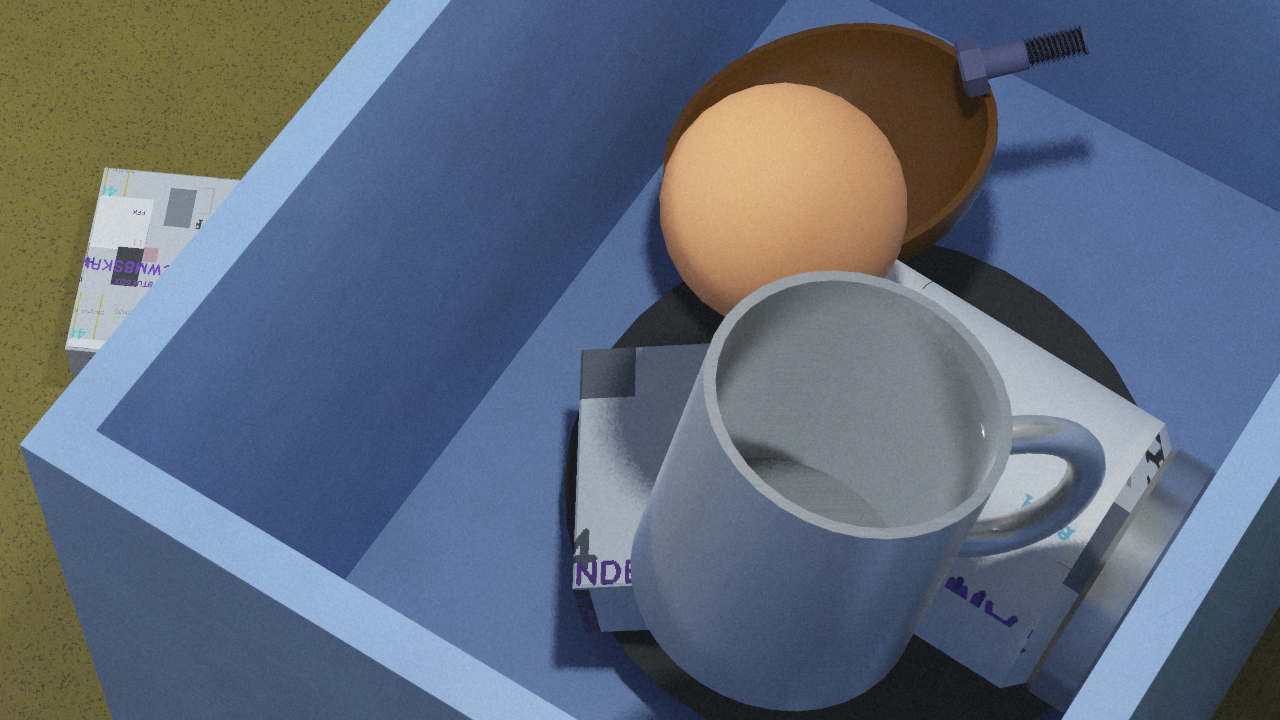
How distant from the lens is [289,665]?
810 mm

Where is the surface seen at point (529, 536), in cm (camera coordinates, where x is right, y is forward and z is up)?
(-3.4, 102.8, -5.5)

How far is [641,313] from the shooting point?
3.503 ft

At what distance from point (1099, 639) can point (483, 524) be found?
0.734 feet

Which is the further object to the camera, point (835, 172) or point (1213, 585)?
point (835, 172)

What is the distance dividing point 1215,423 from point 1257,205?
85mm

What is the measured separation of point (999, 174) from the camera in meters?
1.09

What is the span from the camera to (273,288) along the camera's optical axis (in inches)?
33.61

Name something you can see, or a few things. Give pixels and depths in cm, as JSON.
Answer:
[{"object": "ball", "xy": [780, 193], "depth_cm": 85.5}]

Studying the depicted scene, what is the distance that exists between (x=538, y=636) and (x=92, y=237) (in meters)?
0.19

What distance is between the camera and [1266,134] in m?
1.06

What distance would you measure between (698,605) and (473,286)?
19.0cm

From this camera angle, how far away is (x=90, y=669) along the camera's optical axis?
100.8cm

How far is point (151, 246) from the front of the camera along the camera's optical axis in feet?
3.44

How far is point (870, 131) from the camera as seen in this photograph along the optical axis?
0.87m

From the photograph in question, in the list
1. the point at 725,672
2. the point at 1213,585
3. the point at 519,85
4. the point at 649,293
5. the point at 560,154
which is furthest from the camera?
the point at 649,293

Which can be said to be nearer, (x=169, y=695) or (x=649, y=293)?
(x=169, y=695)

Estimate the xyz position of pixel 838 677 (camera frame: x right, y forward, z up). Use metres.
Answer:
(0.051, 0.844, -0.081)
